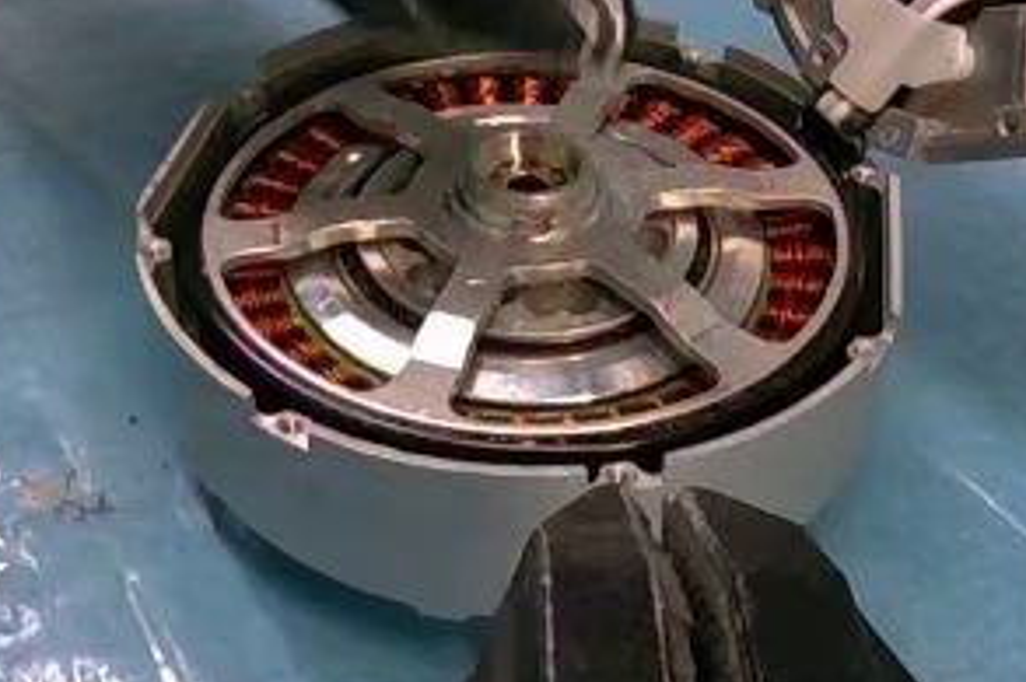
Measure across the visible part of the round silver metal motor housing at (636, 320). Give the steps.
Real size: about 8.3 cm
Opposite edges: (167, 326), (898, 317)
Apparent size = sqrt((898 - 167)^2 + (326 - 317)^2) = 731 px
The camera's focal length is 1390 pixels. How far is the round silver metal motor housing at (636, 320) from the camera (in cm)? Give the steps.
Depth = focal length * real size / apparent size = 1390 * 8.3 / 731 = 15.8 cm
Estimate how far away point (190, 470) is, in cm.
18.1
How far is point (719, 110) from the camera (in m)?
0.189
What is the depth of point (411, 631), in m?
0.165
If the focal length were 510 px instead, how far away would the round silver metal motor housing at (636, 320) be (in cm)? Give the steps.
Depth = focal length * real size / apparent size = 510 * 8.3 / 731 = 5.8 cm
